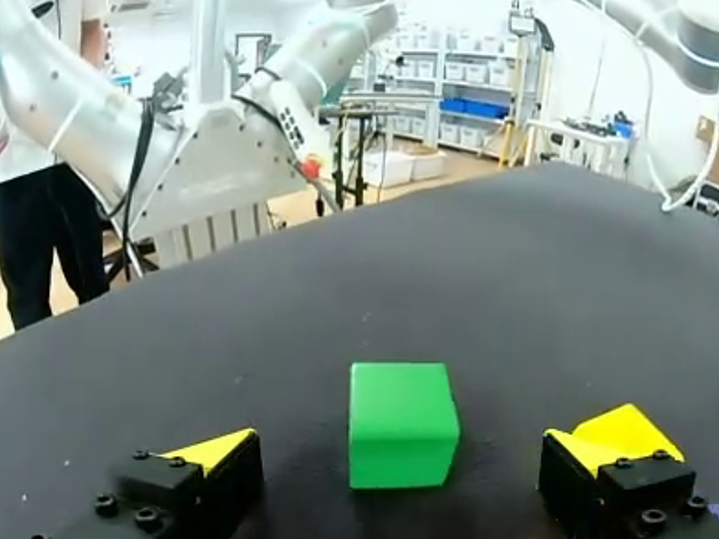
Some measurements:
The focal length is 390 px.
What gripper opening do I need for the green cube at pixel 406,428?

About 2.9 cm.

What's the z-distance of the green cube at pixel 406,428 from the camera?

About 10.0 cm.

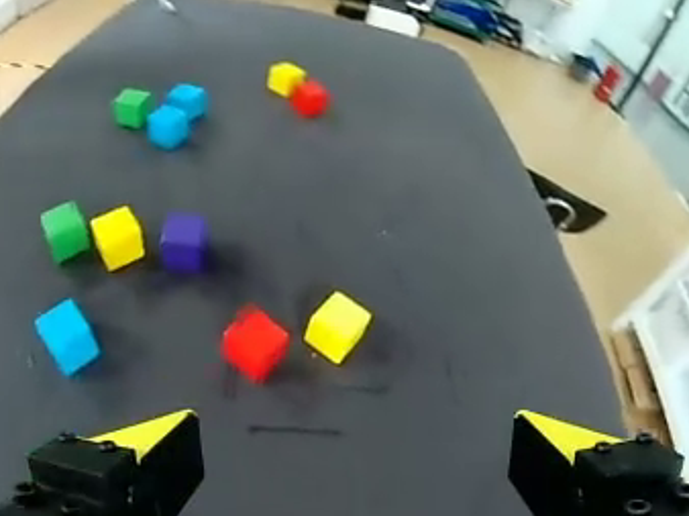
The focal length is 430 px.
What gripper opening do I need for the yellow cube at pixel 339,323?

About 3.3 cm.

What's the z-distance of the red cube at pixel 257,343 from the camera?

About 25.1 cm.

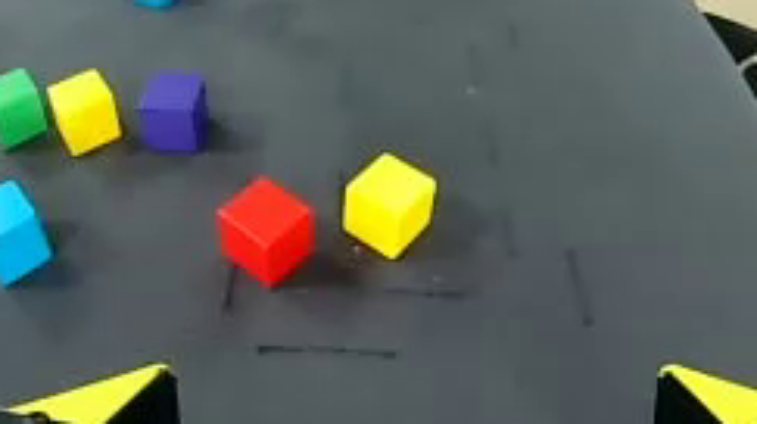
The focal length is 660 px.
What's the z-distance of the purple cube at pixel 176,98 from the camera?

About 32.2 cm.

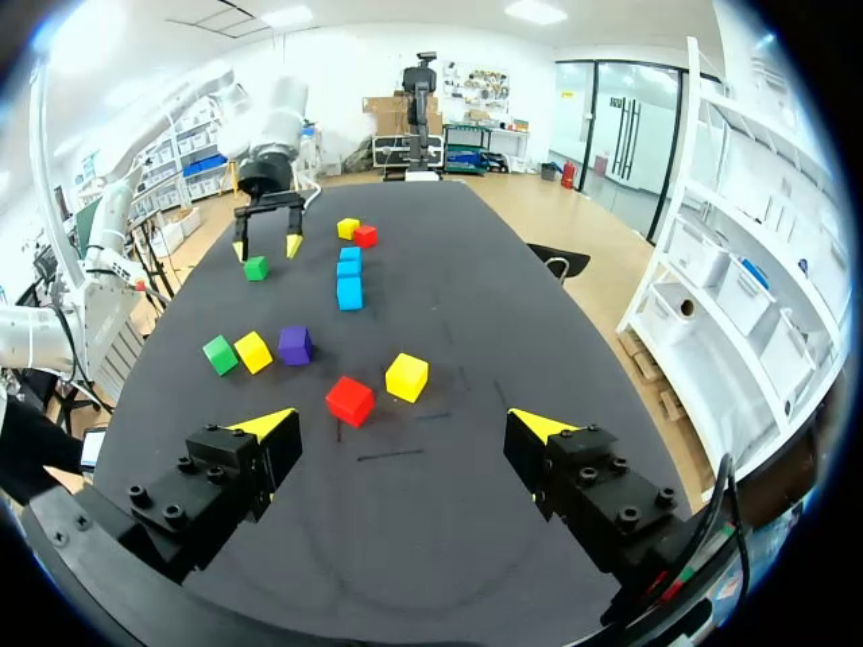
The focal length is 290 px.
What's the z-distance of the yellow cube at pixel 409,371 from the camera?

About 25.9 cm.

